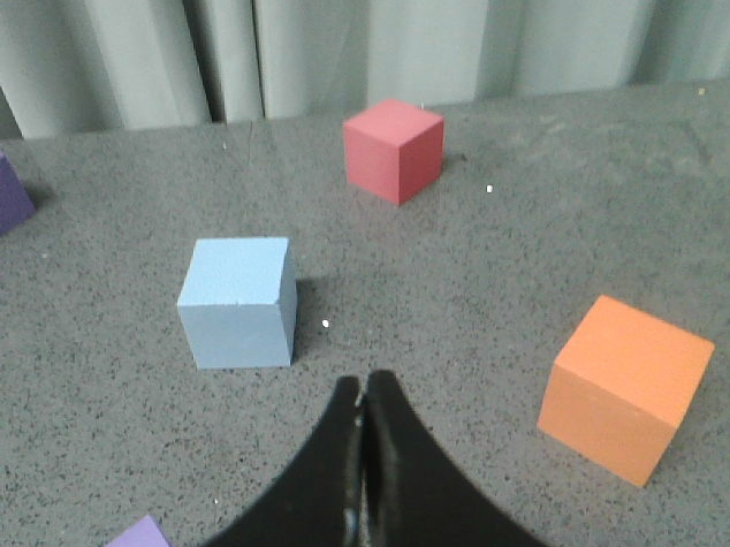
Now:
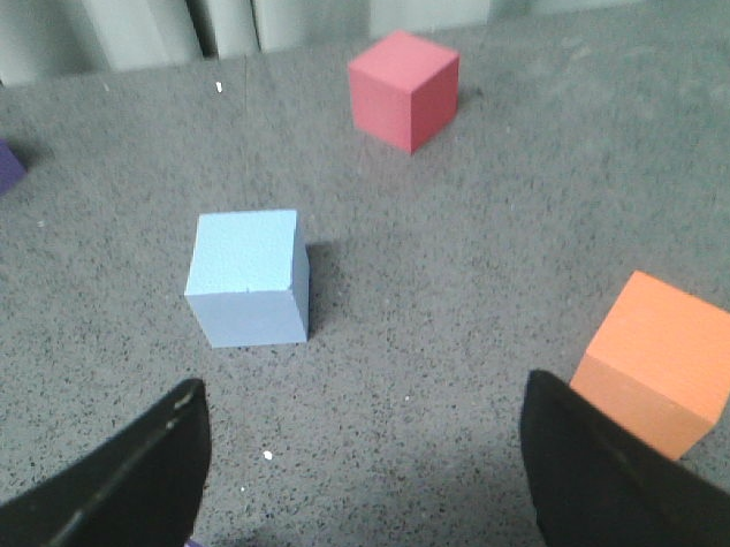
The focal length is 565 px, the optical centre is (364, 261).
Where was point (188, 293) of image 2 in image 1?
[181, 305]
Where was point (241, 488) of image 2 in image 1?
[214, 500]
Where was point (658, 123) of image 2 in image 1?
[626, 187]
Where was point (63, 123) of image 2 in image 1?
[76, 172]
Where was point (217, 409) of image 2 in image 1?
[197, 425]
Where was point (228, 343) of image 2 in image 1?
[214, 364]
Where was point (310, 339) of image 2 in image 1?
[293, 363]
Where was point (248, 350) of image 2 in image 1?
[232, 372]
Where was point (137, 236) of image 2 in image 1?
[135, 269]
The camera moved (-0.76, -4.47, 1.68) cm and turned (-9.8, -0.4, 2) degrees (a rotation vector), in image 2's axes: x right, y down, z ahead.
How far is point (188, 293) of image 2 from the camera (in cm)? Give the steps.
Match in image 1: (181, 305)
Lens distortion: small
With the camera's turn undone = (181, 305) rotated by (9.8, 0.4, -2) degrees = (185, 214)
Parallax in y = 214 − 293 = -79 px
Pixels from centre = 214 − 261 = -47 px
Depth = (focal length × move down − pixels from centre × move ahead) / parallax = (565 × (-4.47) − (-47) × 1.68) / (-79) = (-2525.55 − (-78.96)) / (-79) = -2446.59 / (-79) = 31.0 cm
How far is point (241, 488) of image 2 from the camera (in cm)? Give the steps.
Match in image 1: (214, 500)
Lens distortion: small
With the camera's turn undone = (214, 500) rotated by (9.8, 0.4, -2) degrees = (233, 397)
Parallax in y = 397 − 488 = -91 px
Pixels from centre = 397 − 261 = 136 px
Depth = (focal length × move down − pixels from centre × move ahead) / parallax = (565 × (-4.47) − 136 × 1.68) / (-91) = (-2525.55 − 228.48) / (-91) = -2754.03 / (-91) = 30.3 cm
